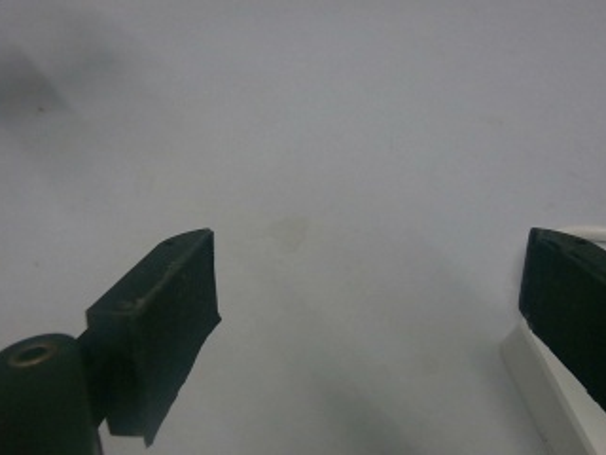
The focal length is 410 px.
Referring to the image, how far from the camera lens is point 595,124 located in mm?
230

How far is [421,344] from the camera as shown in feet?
0.531

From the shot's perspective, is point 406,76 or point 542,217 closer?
point 542,217

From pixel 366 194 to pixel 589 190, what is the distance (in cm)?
11.5

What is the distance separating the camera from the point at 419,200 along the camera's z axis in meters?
0.208

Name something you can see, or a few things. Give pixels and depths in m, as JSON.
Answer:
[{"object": "strip", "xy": [565, 399], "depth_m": 0.122}]

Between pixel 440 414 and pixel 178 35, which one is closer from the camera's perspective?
pixel 440 414

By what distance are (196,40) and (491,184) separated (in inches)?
9.82

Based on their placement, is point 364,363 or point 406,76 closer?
point 364,363

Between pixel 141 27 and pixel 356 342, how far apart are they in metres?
0.320

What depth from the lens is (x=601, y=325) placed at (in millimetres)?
69

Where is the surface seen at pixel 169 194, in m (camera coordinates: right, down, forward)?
(-0.071, -0.018, 0.226)

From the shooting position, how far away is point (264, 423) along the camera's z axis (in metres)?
0.150

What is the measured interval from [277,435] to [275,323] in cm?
4.3

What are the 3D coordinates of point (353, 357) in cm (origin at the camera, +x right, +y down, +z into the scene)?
(2.0, 5.1, 16.2)

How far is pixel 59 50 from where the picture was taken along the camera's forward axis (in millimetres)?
335

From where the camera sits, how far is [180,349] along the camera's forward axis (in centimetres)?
7.9

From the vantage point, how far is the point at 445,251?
18.8 centimetres
